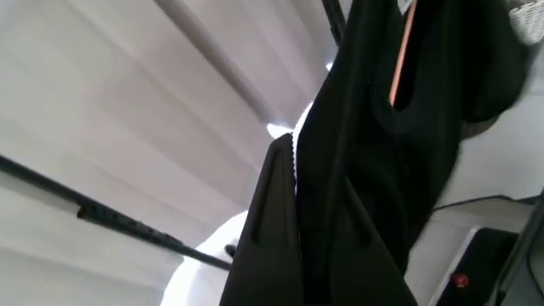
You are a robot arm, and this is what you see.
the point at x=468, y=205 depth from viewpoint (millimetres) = 775
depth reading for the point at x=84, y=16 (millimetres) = 777
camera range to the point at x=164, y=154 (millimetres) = 1058
